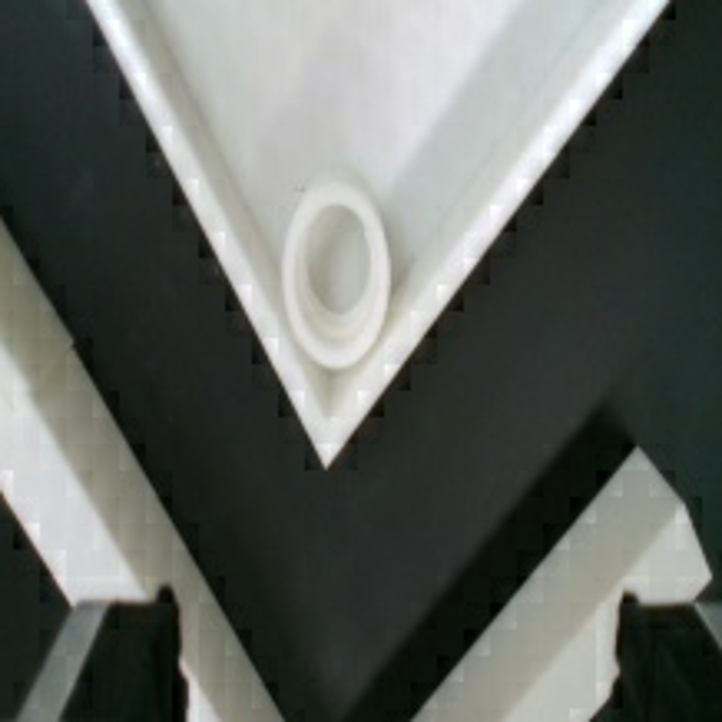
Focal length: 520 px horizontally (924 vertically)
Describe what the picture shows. A white panel-like piece with a raised rim and a round ring in its corner lies on a dark surface, with two white bars and dark gripper fingers near the bottom.
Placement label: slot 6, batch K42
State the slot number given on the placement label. The label gives slot 6.
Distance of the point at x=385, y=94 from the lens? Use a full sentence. Along the camera's viewing axis, the point at x=385, y=94 is 0.176m out.
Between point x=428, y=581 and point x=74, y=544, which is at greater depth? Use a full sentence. Seen from the camera, of point x=428, y=581 and point x=74, y=544 the further one is point x=428, y=581.
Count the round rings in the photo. One ring
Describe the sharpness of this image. The image is somewhat soft, with blocky, jagged artifacts along the edges of the white parts.
